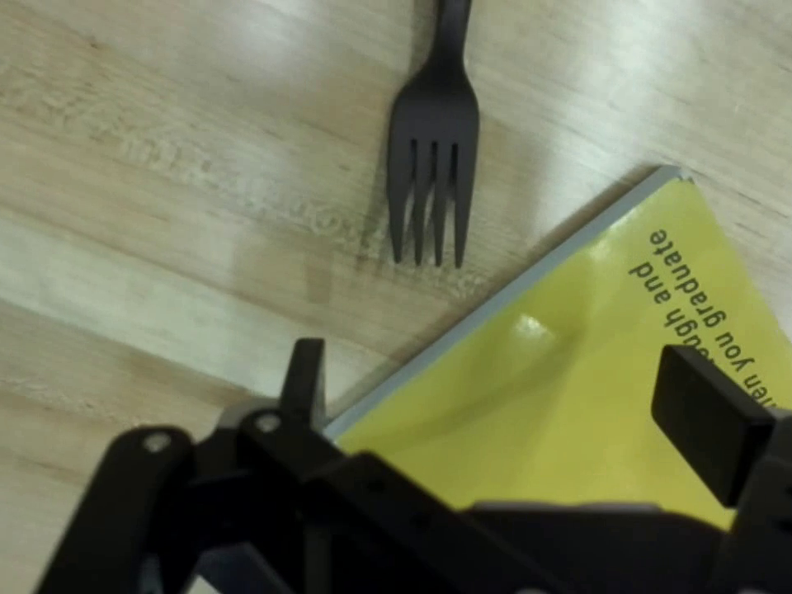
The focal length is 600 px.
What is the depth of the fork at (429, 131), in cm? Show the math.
True span ≈ 2.6 cm
Edges: (387, 130), (477, 134)
Apparent span = √((477 − 387)² + (134 − 130)²) = 90 px
Depth = focal length × true span ÷ apparent span = 600 × 2.6 ÷ 90 = 17.3 cm
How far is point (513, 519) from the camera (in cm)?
9.1
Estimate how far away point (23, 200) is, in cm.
16.7
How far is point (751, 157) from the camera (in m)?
0.19
